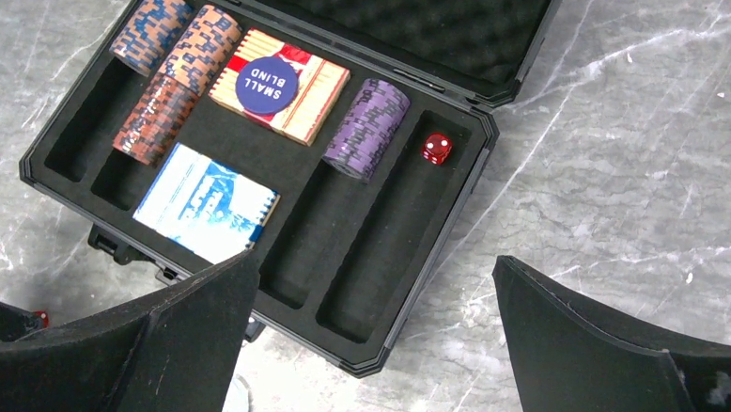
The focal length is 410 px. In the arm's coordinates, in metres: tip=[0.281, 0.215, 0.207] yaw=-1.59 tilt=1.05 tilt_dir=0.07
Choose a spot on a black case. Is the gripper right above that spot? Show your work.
Black case: pixel (447, 40)
Going straight down, the gripper lands at: (411, 270)
Error right in the picture ≈ 0.030 m
Error up in the picture ≈ 0.171 m
Picture right, in the arm's axes = (cos(yaw), sin(yaw)) = (cos(-1.59), sin(-1.59)) = (-0.019, -1.000)
Picture up, in the arm's axes = (-sin(yaw), cos(yaw)) = (1.000, -0.019)
Move = error right · picture right + error up · picture up = 0.030 · (-0.019, -1.000) + 0.171 · (1.000, -0.019) = (0.170, -0.033) m
Target = tip + move = (0.281, 0.215) + (0.170, -0.033) = (0.451, 0.182) m
Distance to move = √(0.170² + (-0.033)²) = 0.173 m
Lined up (within 0.02 m)? 0.173 ≥ 0.02, so no
